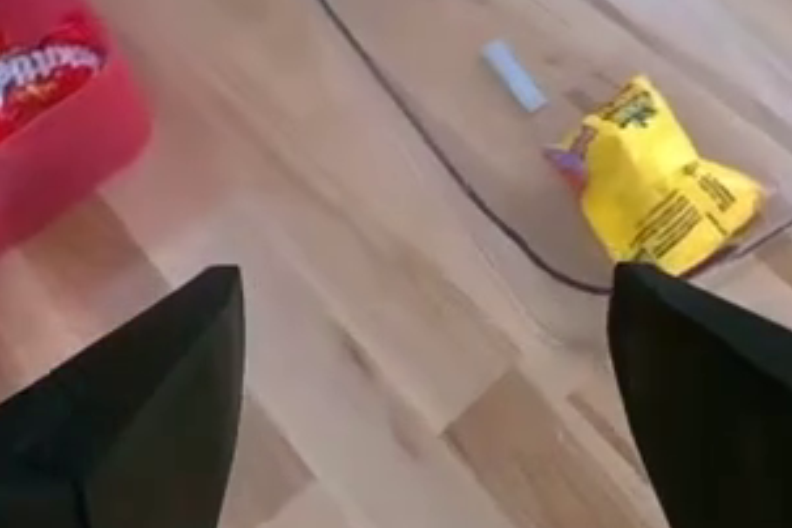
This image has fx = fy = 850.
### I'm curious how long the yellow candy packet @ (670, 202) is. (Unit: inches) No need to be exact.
3 inches end to end.

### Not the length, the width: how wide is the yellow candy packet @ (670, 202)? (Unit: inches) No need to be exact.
It's about 2 inches across.

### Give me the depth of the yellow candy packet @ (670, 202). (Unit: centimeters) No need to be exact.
Roughly 31 centimeters from the viewpoint.

